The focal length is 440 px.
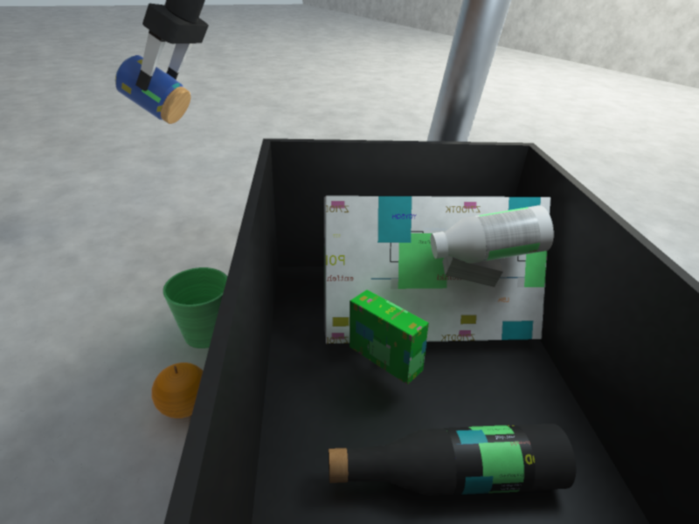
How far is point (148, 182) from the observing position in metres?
1.00

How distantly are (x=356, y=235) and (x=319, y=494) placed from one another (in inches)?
11.41

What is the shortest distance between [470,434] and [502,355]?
0.647ft

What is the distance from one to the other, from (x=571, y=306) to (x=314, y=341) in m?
0.33

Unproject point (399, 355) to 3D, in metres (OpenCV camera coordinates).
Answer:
(0.055, 0.103, 0.485)

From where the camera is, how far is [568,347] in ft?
1.82

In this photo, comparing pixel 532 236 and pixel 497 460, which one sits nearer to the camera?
pixel 497 460

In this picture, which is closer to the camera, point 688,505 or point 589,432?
point 688,505

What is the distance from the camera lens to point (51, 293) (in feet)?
2.19

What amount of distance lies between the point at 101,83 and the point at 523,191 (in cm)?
168.3

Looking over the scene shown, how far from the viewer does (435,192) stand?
27.02 inches

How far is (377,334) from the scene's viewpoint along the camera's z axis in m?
0.50

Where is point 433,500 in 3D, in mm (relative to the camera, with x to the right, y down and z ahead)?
(83, 234, 433)

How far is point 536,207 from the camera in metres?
0.51

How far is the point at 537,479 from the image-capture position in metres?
0.41

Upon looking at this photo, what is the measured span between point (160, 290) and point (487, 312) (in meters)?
0.49

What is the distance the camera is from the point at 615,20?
2.28 m

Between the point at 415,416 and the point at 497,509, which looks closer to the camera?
the point at 497,509

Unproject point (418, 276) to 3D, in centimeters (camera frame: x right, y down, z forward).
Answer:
(8.8, 1.8, 56.7)

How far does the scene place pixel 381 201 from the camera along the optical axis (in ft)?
1.80

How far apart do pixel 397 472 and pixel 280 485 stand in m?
0.12
